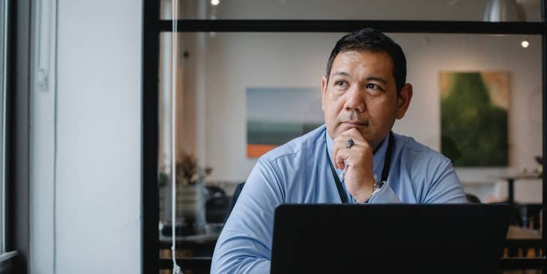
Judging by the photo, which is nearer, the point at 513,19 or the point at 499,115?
the point at 513,19

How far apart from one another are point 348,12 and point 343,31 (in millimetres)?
123

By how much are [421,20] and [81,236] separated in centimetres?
179

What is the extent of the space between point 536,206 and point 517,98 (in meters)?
1.12

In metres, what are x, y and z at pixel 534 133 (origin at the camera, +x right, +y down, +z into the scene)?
(1.36, -0.02, 2.93)

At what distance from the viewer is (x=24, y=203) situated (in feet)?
7.77

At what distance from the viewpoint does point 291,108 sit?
3184 mm

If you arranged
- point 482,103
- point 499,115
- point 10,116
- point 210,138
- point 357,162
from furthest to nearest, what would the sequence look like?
point 482,103
point 499,115
point 210,138
point 10,116
point 357,162

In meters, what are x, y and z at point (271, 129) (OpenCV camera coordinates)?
(-0.01, -0.05, 3.40)

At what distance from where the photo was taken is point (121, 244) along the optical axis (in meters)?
2.40

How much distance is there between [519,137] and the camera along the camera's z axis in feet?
11.9

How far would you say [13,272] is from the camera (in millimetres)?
2348

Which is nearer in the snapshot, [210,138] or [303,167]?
[303,167]

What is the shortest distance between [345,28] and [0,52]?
1496 millimetres

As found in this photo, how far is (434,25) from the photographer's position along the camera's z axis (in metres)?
2.55

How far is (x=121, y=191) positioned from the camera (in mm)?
2412

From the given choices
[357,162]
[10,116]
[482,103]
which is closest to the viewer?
[357,162]

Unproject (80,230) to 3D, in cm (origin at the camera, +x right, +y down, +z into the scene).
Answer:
(-83, 40, 240)

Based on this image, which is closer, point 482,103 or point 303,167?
point 303,167

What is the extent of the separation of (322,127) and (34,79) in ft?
4.66

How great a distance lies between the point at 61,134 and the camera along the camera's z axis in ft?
7.90

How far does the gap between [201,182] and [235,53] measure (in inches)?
46.3

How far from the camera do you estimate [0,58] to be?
2354 mm
